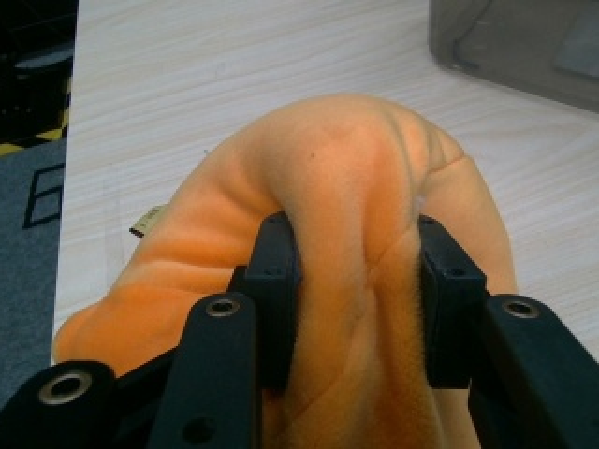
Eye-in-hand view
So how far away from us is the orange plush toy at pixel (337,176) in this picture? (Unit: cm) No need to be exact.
9 centimetres

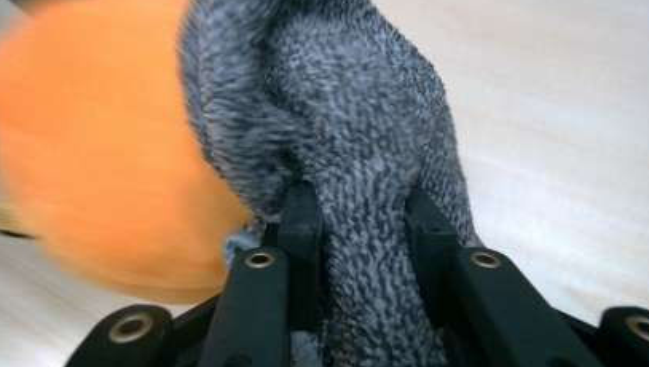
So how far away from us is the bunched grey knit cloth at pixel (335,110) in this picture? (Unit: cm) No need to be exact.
8 centimetres

